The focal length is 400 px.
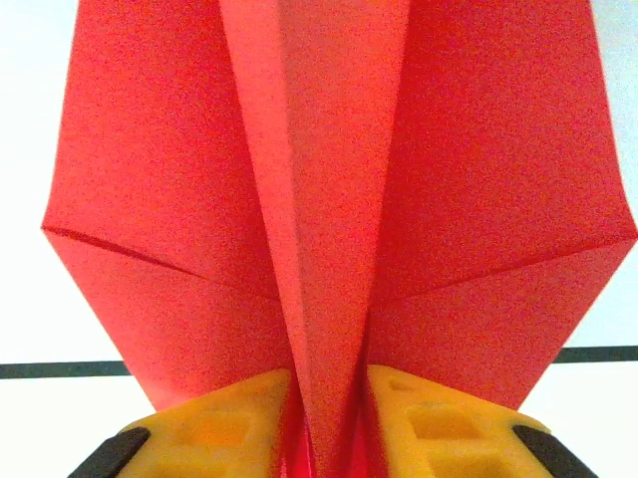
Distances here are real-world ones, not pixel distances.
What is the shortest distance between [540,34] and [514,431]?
7.0 cm

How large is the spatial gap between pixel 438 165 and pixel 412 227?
0.043 ft

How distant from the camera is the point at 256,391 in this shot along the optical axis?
0.260 feet

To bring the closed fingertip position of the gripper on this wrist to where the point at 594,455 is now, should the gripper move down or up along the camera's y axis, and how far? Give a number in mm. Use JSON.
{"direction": "down", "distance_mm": 18}

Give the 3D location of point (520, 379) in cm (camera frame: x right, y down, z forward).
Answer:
(4.3, 2.9, 8.4)

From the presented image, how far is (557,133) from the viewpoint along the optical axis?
0.08 metres

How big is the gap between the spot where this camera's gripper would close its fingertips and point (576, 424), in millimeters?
62

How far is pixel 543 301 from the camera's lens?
0.08 metres

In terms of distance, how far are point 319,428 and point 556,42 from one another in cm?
8.2

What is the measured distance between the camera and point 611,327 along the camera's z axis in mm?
91

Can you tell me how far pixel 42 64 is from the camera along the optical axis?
8.0cm

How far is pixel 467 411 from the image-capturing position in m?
0.07

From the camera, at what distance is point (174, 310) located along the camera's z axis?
0.08 m

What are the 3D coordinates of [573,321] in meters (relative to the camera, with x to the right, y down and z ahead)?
(0.054, 0.017, 0.083)

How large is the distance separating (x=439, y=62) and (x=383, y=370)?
0.06m

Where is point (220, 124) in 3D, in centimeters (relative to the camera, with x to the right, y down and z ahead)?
(-1.9, -2.3, 7.6)

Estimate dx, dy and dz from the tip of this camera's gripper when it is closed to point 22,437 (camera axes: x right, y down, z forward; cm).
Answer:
(-7.4, 1.3, 0.2)

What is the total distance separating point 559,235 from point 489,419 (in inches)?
1.56

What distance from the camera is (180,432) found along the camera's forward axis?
65mm

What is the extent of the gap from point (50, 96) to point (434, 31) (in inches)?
3.07

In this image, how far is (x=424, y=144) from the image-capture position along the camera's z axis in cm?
7.6

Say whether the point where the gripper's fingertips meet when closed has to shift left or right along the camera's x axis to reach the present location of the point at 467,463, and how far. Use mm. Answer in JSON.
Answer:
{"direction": "right", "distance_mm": 20}

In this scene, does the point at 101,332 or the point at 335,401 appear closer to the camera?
the point at 335,401
